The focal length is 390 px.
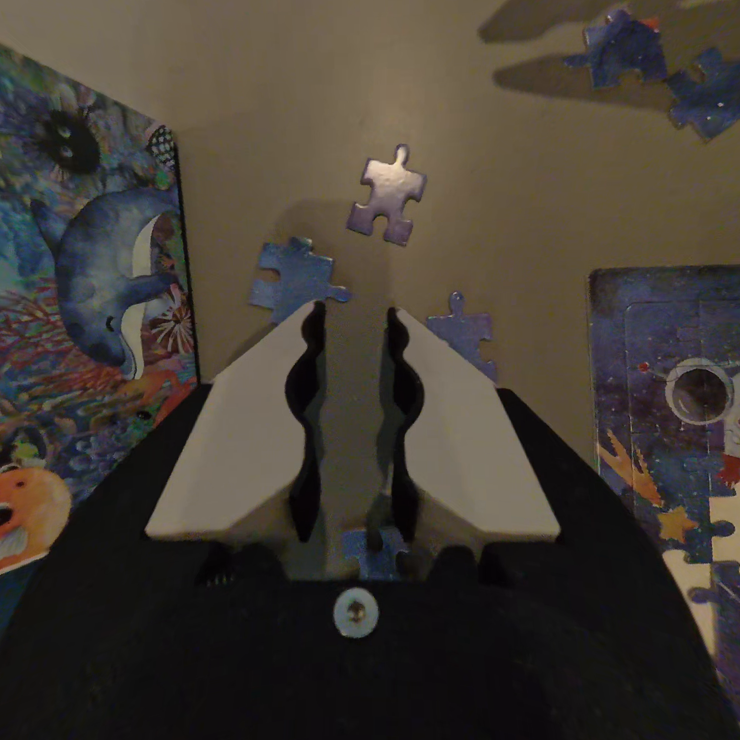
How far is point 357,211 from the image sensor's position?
161mm

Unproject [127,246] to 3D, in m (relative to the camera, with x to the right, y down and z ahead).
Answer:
(-0.088, -0.045, 0.136)

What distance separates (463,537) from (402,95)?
0.17 meters

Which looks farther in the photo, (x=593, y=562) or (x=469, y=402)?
(x=469, y=402)

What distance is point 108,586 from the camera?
0.188 ft

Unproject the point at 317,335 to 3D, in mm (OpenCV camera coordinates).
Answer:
(-16, -11, 115)

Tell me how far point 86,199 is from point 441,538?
5.88 inches

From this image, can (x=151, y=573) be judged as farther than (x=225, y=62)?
No

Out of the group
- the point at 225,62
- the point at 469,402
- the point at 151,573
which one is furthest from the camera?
the point at 225,62

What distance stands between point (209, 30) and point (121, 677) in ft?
0.72

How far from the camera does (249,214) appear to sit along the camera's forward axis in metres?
0.16

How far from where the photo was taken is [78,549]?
6.1 centimetres

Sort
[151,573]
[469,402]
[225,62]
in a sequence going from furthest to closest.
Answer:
[225,62] → [469,402] → [151,573]

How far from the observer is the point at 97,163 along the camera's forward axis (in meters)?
0.13

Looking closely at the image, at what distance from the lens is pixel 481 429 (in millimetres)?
85

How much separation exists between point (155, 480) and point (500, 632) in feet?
0.20

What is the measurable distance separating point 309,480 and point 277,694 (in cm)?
3.2

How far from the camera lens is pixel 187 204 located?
16.1cm

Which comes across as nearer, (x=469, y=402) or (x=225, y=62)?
(x=469, y=402)

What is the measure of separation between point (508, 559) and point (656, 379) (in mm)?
144

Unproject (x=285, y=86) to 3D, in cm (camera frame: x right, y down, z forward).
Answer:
(-3.7, -12.3, 16.0)

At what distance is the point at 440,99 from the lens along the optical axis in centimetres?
16.1

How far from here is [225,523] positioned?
2.58 inches
